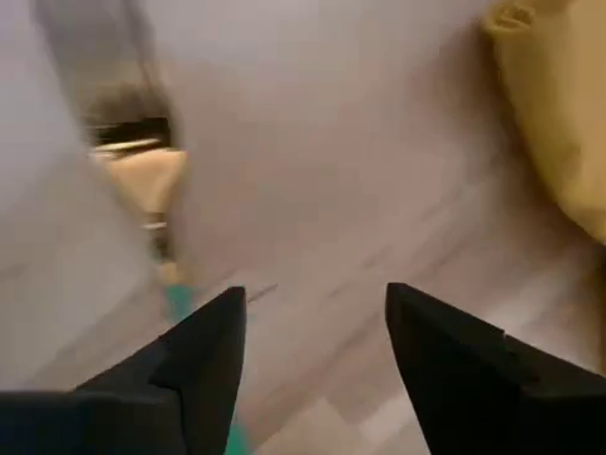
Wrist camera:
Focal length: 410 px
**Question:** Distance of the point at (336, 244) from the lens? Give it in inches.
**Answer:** 6.1 inches from the camera.

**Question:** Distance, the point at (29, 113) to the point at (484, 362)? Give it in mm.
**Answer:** My estimate is 133 millimetres.

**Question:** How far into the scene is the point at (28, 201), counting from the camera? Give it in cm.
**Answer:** Roughly 12.3 centimetres from the viewpoint.

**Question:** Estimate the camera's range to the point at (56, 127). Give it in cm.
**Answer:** Somewhere near 11.9 centimetres.

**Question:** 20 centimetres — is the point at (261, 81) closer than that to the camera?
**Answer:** yes

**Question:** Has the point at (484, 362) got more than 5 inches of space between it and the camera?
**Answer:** no

